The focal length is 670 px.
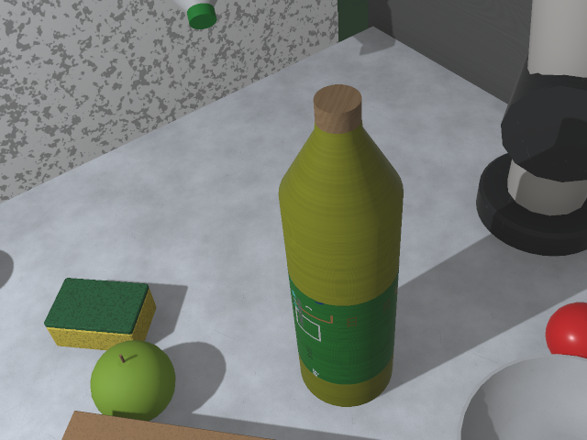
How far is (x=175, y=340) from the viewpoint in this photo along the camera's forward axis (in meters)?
0.671

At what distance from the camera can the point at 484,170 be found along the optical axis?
0.760 metres

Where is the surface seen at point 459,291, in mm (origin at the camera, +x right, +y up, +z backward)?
(171, -73, -687)

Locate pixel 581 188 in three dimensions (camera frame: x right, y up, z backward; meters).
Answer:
(0.294, 0.032, -0.680)

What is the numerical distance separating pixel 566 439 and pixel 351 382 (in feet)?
0.616

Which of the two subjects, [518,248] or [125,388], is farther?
[518,248]

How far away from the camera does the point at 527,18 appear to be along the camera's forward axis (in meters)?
0.798

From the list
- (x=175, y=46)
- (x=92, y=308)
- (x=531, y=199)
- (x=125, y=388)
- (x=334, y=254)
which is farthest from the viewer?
(x=175, y=46)

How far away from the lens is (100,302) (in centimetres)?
66.0

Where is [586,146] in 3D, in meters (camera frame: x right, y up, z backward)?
(0.266, 0.067, -0.605)

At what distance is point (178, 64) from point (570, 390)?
715 millimetres

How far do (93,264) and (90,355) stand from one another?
4.79 inches

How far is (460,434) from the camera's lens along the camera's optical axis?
1.755 ft

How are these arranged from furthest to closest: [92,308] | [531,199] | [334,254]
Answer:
[531,199] → [92,308] → [334,254]

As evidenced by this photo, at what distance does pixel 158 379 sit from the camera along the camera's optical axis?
0.577 meters

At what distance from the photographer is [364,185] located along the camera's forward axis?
1.414ft

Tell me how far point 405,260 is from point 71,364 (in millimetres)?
361

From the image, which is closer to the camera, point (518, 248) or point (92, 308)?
point (92, 308)

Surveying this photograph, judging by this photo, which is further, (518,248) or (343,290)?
(518,248)

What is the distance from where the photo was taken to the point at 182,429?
0.521 meters

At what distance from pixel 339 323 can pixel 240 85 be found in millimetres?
686

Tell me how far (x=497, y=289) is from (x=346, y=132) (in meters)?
0.347

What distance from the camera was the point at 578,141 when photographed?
60.5 centimetres
